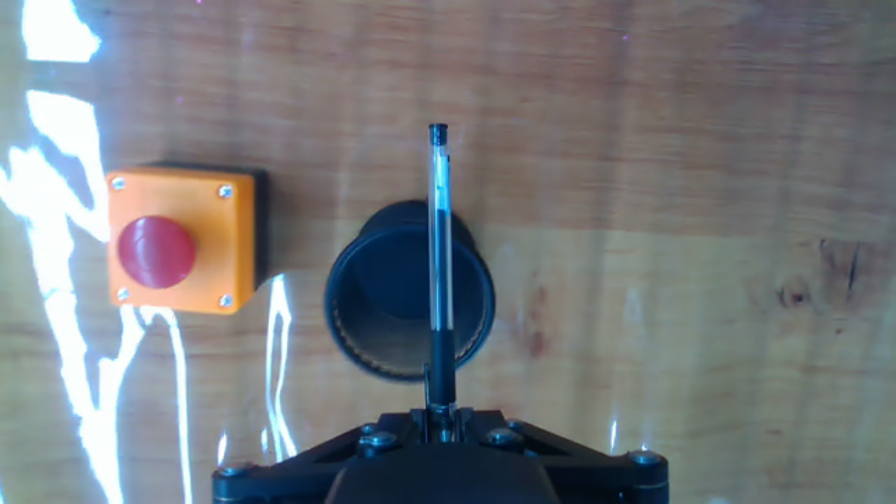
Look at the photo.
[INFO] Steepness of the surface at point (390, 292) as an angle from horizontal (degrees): 1 deg
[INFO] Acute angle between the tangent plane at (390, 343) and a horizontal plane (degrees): 86 deg
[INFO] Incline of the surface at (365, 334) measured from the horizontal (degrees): 86 deg
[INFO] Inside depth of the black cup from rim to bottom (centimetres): 8.8 cm
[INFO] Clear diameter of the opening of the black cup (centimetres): 7.9 cm
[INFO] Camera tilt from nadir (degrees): 14 deg
